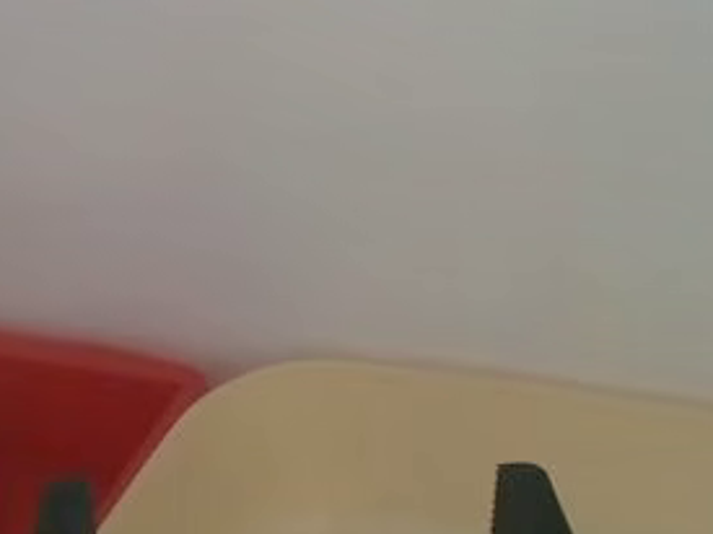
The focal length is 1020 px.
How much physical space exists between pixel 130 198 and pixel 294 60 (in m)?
0.104

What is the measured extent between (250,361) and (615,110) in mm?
198

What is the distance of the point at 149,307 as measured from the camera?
17.68 inches

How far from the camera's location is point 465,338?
401mm

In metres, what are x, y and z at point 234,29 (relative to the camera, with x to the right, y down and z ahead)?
(-0.043, -0.083, 0.354)

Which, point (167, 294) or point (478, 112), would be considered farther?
point (167, 294)

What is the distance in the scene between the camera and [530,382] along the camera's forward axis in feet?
1.321

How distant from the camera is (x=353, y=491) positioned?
396 mm

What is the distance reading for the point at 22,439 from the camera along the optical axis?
44.8cm

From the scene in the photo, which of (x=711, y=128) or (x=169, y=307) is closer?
(x=711, y=128)

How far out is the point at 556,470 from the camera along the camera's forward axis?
0.378 metres

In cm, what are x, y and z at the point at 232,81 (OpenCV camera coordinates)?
(-4.5, -6.7, 36.7)

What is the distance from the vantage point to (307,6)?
34.0cm

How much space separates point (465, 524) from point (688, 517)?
0.079 meters

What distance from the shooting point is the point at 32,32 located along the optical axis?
15.08 inches

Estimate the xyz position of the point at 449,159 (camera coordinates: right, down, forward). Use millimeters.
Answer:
(31, -37, 356)

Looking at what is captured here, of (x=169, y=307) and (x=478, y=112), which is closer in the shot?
(x=478, y=112)

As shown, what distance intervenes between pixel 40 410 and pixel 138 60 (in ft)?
0.539

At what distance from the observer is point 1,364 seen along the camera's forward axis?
430 mm

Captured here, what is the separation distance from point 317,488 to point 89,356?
116 millimetres

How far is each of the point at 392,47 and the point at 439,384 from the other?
0.123 metres
